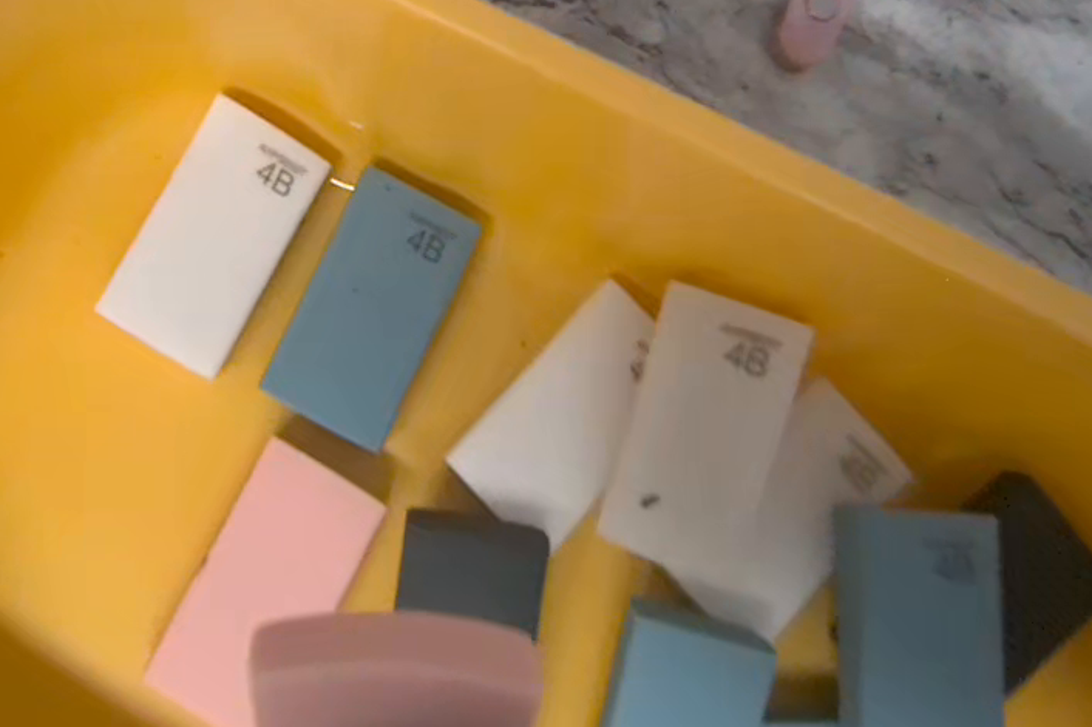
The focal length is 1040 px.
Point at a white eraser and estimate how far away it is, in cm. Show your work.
Pixel: (201, 261)
Opposite edges: (152, 348), (276, 129)
Span in the image = √((276 - 152)² + (348 - 129)²) = 252 px
True span ≈ 4.4 cm
Depth = focal length × true span / span in the image = 1040 × 4.4 / 252 = 18.2 cm
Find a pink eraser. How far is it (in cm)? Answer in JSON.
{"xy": [303, 517], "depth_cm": 18.3}
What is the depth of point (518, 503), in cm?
18.7
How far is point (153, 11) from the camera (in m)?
0.175
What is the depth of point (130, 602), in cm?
18.9
